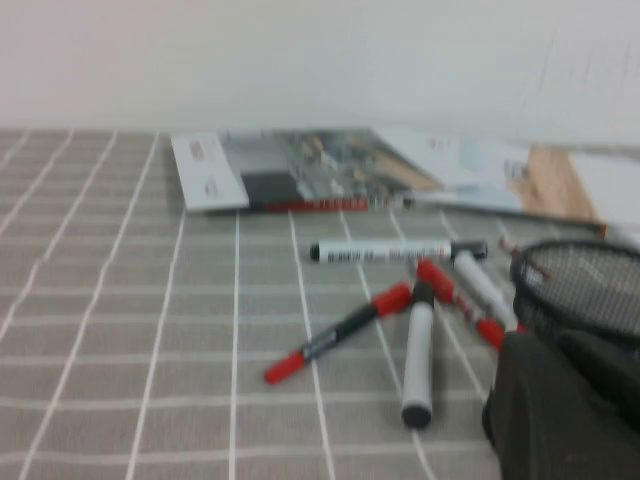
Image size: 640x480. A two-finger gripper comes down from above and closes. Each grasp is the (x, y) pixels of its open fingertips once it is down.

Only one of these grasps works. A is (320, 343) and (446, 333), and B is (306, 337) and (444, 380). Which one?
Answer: B

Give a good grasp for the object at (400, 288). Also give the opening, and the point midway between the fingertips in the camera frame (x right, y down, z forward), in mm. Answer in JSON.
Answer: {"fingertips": [[323, 320], [450, 357]], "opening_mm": 85, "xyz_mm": [46, 58, 393]}

